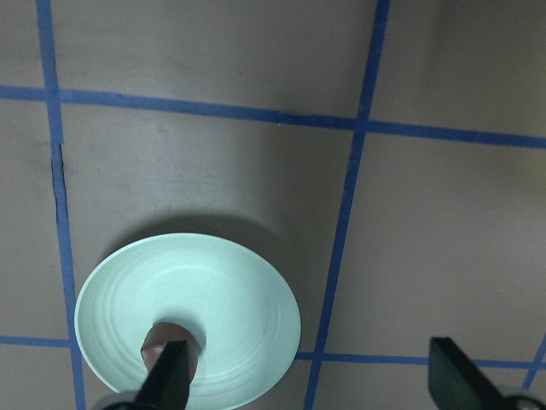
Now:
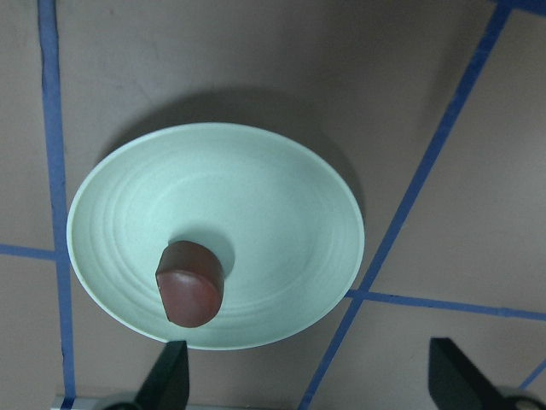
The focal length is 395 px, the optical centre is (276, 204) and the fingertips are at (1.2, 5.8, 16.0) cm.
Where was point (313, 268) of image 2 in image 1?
[269, 336]
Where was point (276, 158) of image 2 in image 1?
[222, 252]
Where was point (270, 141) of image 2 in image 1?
[214, 241]
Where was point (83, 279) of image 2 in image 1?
[88, 359]
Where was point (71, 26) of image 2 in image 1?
[73, 182]
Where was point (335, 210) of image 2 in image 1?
[275, 287]
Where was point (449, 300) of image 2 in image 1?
[397, 353]
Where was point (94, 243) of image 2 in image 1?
[96, 329]
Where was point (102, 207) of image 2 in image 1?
[101, 301]
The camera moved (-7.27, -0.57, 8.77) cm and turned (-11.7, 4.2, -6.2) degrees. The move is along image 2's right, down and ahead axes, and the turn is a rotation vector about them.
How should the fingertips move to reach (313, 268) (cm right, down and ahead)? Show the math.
Same point in image 1: (269, 336)
Lens distortion: small
Corrected for the turn = (269, 336) rotated by (11.7, -4.2, 6.2) degrees = (231, 249)
Parallax in x = 231 - 313 = -82 px
Pixels from centre = 231 - 276 = -45 px
Depth = (focal length * move right - pixels from centre * move ahead) / parallax = (395 * (-7.27) - (-45) * 8.77) / (-82) = (-2871.65 - (-394.65)) / (-82) = -2477 / (-82) = 30.2 cm
Right of the camera = (x - centre x) * depth / focal length = (313 - 276) * 30.2 / 395 = 2.8 cm
Down from the camera = (y - centre y) * depth / focal length = (268 - 204) * 30.2 / 395 = 4.9 cm
Offset = (right, down, depth) - fingertips = (2.8, 4.9, 30.2) - (1.2, 5.8, 16.0) = (1.6, -0.9, 14.2) cm
Between the fingers? no
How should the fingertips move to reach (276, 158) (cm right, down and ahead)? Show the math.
Same point in image 1: (222, 252)
Lens distortion: small
Corrected for the turn = (222, 252) rotated by (11.7, -4.2, 6.2) degrees = (192, 163)
Parallax in x = 192 - 276 = -84 px
Pixels from centre = 192 - 276 = -84 px
Depth = (focal length * move right - pixels from centre * move ahead) / parallax = (395 * (-7.27) - (-84) * 8.77) / (-84) = (-2871.65 - (-736.68)) / (-84) = -2134.97 / (-84) = 25.4 cm
Right of the camera = (x - centre x) * depth / focal length = (276 - 276) * 25.4 / 395 = 0.0 cm
Down from the camera = (y - centre y) * depth / focal length = (158 - 204) * 25.4 / 395 = -3.0 cm
Offset = (right, down, depth) - fingertips = (0.0, -3.0, 25.4) - (1.2, 5.8, 16.0) = (-1.2, -8.8, 9.4) cm
Between the fingers? no
